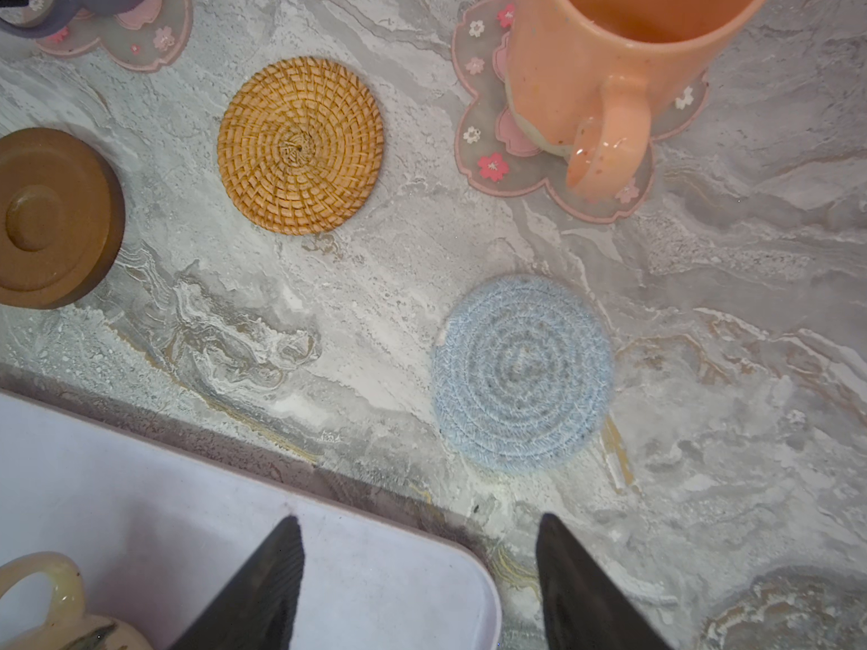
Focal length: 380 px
Turning the photo upside down by spinning it 180 degrees, on which side would the rattan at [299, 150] appear, right or left? Right.
If the robot visits the wooden disc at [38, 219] first and then the rattan, which way does it travel between them, right or left? Right.
